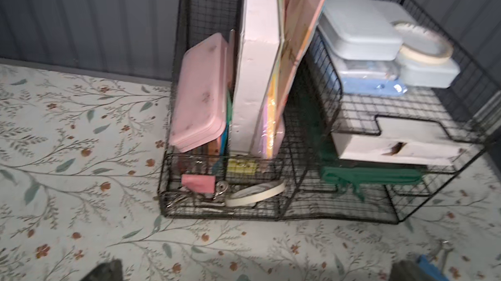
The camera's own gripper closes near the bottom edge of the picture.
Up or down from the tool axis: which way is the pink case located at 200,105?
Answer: down
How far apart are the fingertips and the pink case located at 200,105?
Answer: 32.3 cm
